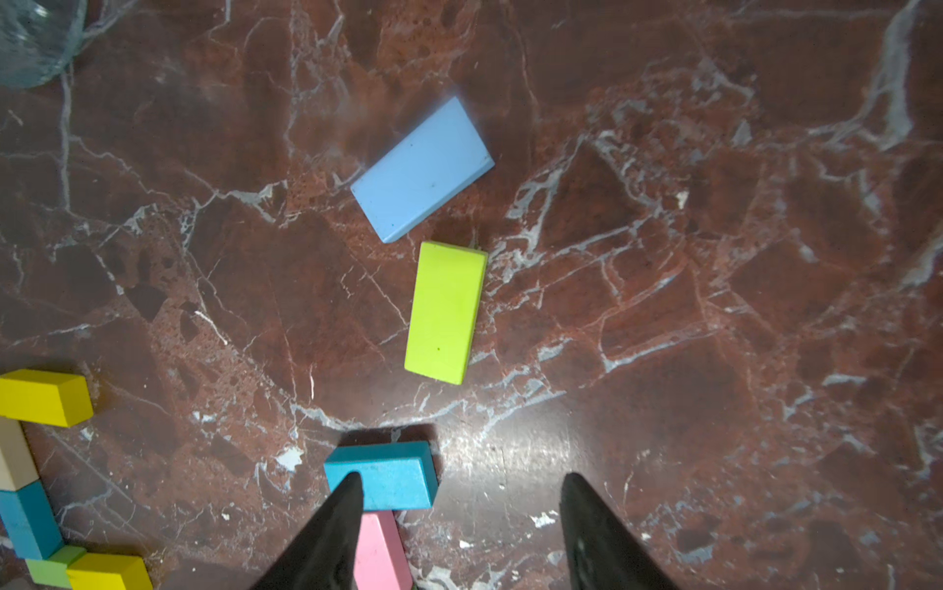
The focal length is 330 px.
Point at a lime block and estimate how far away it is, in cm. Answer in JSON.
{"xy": [446, 311], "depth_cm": 15.6}
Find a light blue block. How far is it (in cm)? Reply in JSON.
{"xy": [421, 169], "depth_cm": 14.5}
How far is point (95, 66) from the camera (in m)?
0.18
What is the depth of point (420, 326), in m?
0.16
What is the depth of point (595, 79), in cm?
13.8
